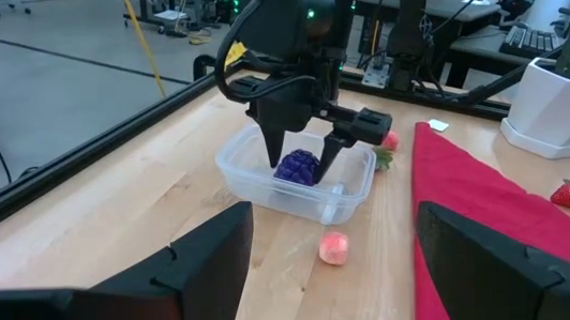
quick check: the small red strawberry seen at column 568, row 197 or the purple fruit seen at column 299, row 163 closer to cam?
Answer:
The purple fruit.
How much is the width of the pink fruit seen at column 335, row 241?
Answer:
2.6 centimetres.
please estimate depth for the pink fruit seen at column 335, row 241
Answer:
32.7 centimetres.
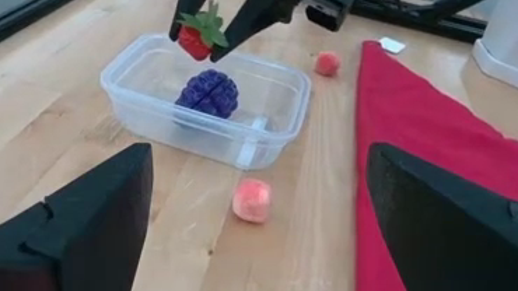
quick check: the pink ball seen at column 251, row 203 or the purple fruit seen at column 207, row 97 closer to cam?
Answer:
The pink ball.
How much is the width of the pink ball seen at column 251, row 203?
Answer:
2.6 centimetres.
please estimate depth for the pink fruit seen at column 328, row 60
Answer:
54.5 centimetres.
